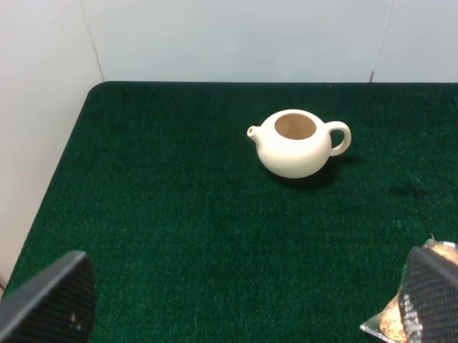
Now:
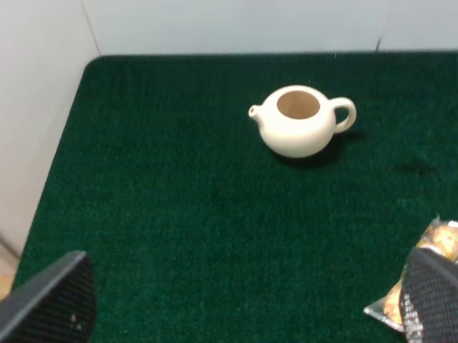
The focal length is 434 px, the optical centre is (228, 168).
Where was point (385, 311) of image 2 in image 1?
[381, 328]
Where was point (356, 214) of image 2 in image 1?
[351, 234]
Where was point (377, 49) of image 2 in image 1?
[370, 82]
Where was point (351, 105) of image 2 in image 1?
[346, 128]
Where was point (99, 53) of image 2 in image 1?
[103, 79]
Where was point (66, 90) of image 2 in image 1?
[69, 113]
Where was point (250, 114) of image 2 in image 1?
[249, 134]
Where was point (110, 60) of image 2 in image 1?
[114, 86]
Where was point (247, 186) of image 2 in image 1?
[244, 204]
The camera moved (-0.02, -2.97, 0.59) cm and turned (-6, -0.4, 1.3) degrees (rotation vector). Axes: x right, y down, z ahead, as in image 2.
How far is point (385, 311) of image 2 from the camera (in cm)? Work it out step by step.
In image 1: (381, 328)
Lens distortion: small
With the camera's turn undone = (381, 328) rotated by (6, 0.4, -1.3) degrees = (382, 275)
Shift in y = 275 - 311 = -36 px
Pixels from centre = 275 - 168 = 107 px
Depth = (focal length * move down - pixels from centre * move ahead) / shift = (434 * (-2.97) - 107 * 0.59) / (-36) = (-1288.98 - 63.13) / (-36) = -1352.11 / (-36) = 37.6 cm
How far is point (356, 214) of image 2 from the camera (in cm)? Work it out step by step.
In image 1: (351, 234)
Lens distortion: small
With the camera's turn undone = (351, 234) rotated by (6, 0.4, -1.3) degrees = (354, 185)
Shift in y = 185 - 214 = -29 px
Pixels from centre = 185 - 168 = 17 px
Depth = (focal length * move down - pixels from centre * move ahead) / shift = (434 * (-2.97) - 17 * 0.59) / (-29) = (-1288.98 - 10.03) / (-29) = -1299.01 / (-29) = 44.8 cm
